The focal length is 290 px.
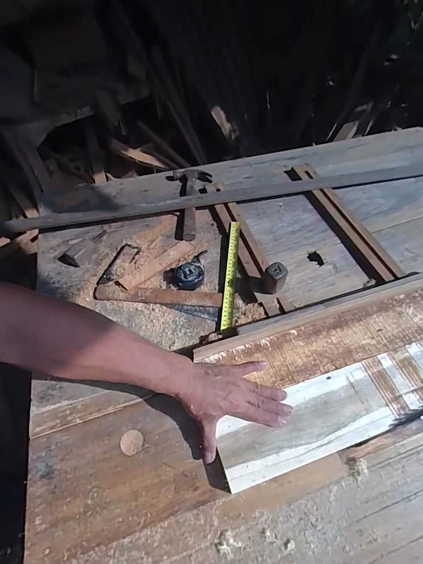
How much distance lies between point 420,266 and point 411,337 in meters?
0.233

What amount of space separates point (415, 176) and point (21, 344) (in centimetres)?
105.8

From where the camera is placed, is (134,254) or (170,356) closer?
(170,356)

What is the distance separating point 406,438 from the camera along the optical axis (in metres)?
0.462

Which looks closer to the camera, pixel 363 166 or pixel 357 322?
pixel 357 322

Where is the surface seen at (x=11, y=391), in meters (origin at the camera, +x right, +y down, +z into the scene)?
(-0.744, 0.408, 1.096)

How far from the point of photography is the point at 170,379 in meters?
0.394

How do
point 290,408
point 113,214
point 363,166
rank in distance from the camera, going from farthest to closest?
point 363,166
point 113,214
point 290,408

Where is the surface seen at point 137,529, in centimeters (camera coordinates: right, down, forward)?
(-10.1, 34.2, 39.8)

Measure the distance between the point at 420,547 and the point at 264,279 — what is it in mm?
452

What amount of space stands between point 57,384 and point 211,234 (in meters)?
0.459

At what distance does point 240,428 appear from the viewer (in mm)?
441

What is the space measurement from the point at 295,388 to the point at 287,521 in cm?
18.1

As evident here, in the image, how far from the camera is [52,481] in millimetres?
433

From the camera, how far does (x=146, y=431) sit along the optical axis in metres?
0.470

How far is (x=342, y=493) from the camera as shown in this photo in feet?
1.375

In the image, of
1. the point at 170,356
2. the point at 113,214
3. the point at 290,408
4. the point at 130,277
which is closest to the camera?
the point at 170,356

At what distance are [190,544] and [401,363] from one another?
0.435 meters

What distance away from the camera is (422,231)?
735 millimetres

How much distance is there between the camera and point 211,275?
2.141 feet

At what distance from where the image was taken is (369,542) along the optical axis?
1.270ft

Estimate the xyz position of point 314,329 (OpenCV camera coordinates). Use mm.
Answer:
(194, 90, 541)

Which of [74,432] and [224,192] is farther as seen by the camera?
[224,192]
